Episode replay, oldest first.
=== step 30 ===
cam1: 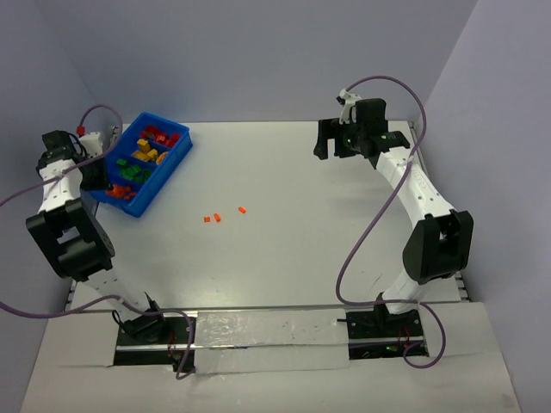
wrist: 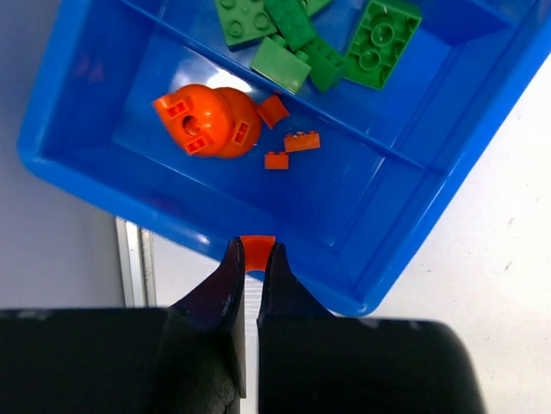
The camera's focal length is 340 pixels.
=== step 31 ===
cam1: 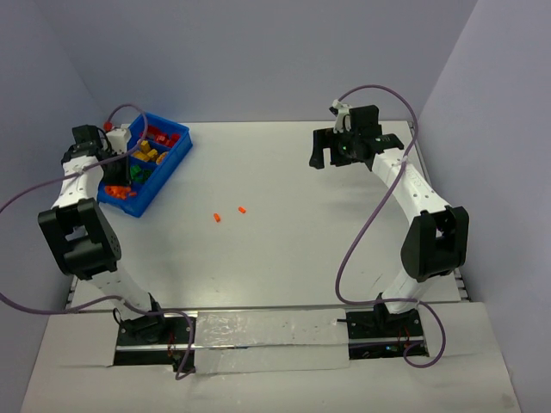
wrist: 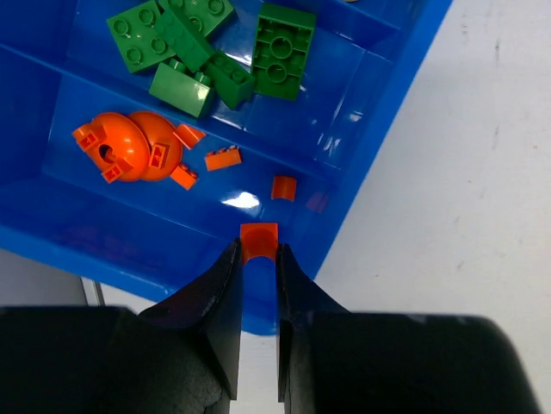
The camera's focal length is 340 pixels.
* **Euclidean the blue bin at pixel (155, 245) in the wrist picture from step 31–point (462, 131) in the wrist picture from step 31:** 22cm
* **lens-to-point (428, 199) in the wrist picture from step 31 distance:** 25cm
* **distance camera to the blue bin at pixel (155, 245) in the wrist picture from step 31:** 21cm
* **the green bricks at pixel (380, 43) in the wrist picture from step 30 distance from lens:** 20cm
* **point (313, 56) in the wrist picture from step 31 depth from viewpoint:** 22cm
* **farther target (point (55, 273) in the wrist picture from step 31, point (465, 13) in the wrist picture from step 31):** Point (55, 273) in the wrist picture from step 31
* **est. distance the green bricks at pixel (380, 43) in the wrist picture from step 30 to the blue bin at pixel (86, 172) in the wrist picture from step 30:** 18cm
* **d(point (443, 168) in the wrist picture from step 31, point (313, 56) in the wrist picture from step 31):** 12cm
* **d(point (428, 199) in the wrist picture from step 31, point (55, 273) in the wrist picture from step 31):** 29cm
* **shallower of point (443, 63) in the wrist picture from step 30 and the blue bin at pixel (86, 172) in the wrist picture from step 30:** The blue bin at pixel (86, 172) in the wrist picture from step 30
